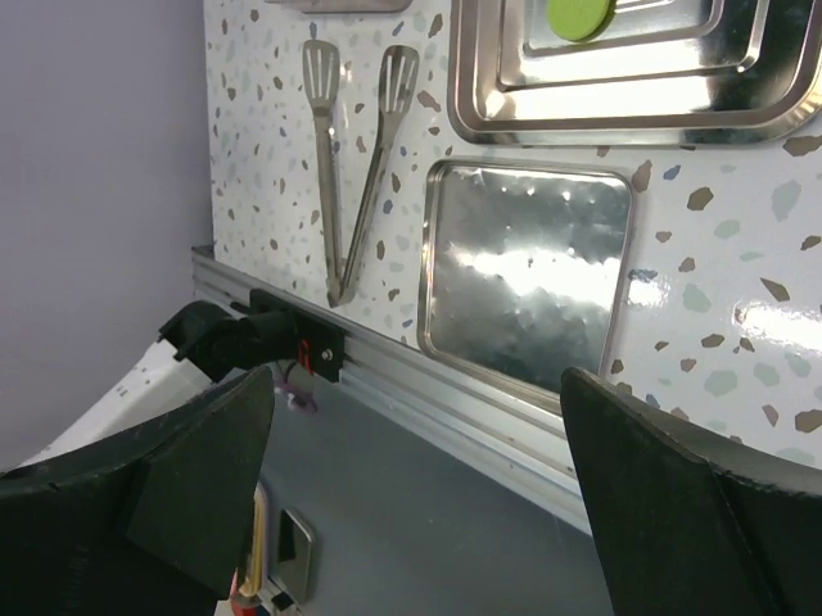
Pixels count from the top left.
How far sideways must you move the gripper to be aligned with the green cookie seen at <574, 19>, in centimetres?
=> Right 10.4 cm
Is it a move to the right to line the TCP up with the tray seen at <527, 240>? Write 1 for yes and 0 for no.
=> 1
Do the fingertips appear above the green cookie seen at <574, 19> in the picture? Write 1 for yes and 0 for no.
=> 0
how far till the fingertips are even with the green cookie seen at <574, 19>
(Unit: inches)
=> 11.3 in
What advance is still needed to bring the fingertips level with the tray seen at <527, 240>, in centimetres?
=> 22.2 cm
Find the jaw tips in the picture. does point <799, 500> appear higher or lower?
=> Lower
